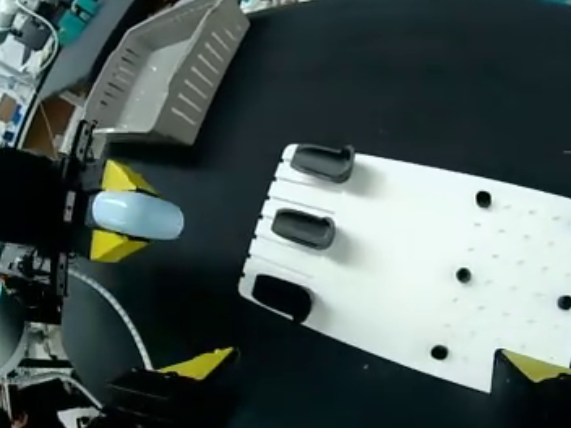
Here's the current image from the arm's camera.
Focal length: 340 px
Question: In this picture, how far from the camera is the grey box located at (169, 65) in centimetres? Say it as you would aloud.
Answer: fifty-nine centimetres

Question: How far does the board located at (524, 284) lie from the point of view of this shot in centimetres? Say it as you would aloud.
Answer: twenty centimetres

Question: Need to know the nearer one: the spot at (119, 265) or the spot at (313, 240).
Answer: the spot at (313, 240)

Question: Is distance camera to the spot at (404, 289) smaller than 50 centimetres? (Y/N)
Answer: Y

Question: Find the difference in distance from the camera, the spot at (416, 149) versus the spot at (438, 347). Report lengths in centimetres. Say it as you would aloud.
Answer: seven centimetres

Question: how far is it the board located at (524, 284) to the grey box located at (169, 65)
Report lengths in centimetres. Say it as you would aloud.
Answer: sixty-five centimetres

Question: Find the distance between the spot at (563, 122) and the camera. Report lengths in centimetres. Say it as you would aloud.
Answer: twenty-one centimetres

